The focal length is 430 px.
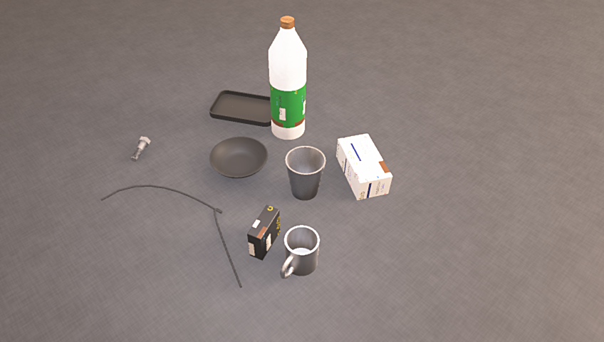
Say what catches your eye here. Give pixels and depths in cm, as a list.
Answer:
- bottle (287,82): 98.7 cm
- box (363,167): 96.8 cm
- tray (242,107): 120.0 cm
- bowl (238,157): 106.2 cm

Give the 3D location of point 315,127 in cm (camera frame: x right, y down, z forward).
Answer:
(3.8, -11.7, 115.1)

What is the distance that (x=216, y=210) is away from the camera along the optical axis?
0.94 m

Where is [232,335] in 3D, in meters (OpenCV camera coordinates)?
(-0.123, 0.293, 0.755)

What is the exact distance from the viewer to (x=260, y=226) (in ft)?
2.71

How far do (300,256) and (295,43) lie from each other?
0.47m

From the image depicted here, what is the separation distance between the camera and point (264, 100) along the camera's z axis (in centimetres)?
122.5

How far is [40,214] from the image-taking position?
3.063 ft

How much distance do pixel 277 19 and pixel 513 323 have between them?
1.25m

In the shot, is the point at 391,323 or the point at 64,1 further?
the point at 64,1

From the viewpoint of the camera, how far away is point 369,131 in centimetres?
114.5

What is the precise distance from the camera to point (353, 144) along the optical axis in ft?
3.34

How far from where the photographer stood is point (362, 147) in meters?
1.01

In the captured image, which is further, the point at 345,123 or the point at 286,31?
the point at 345,123

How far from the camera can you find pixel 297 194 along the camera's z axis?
96.2 cm

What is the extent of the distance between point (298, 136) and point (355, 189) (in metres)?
0.24

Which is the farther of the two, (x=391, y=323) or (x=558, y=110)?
(x=558, y=110)

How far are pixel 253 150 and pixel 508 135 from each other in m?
0.69
